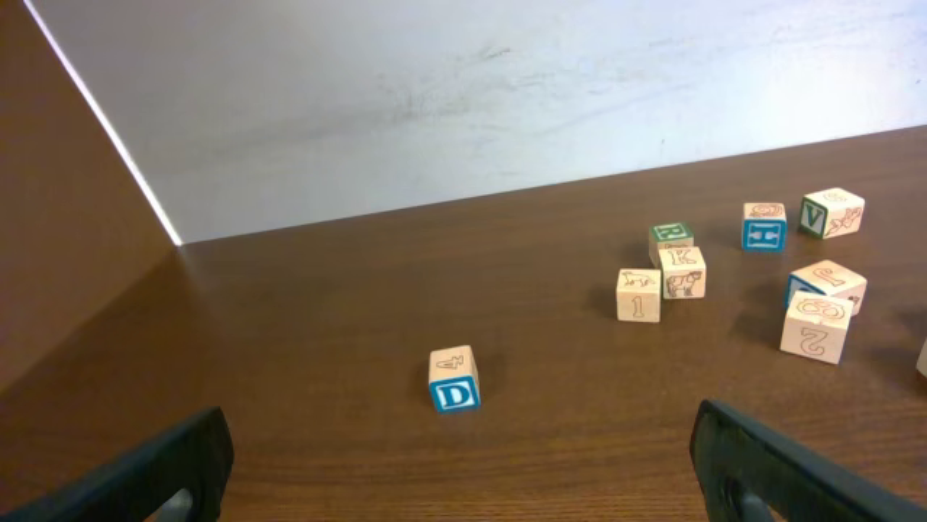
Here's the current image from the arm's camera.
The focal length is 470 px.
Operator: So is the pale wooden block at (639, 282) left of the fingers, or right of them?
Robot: right
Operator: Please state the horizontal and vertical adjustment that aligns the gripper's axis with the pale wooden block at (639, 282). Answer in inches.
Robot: right: 5.1, down: 3.8
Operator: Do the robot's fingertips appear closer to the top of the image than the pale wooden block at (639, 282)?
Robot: no
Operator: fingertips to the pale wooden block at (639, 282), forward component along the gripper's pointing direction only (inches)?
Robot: 9.4
